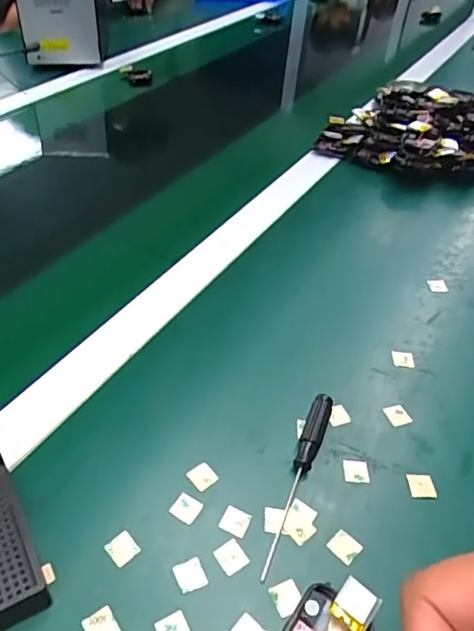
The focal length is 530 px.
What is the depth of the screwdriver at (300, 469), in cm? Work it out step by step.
Opposite edges: (326, 395), (260, 582)
Actual span across the view ≈ 12.5 cm
Span in pixels = √((326 - 260)² + (582 - 395)²) = 198 px
Depth = focal length · actual span / span in pixels = 530 · 12.5 / 198 = 33.5 cm
